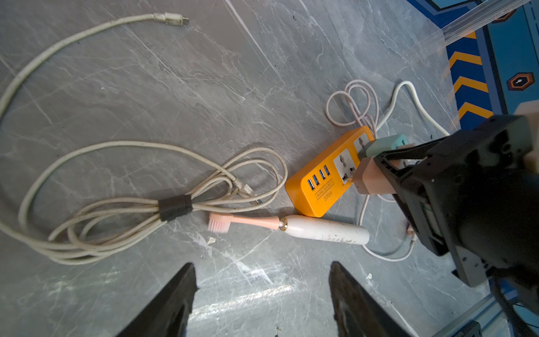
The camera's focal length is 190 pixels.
Measuring the gap starting at the gripper and ending at the orange power strip at 315,187, which direction would the ruler point, from the camera's view, left or right?
Answer:
right
Which side of the gripper, from the camera's view, would an incorrect description put the orange power strip at 315,187 on, right or left?
Answer:
left
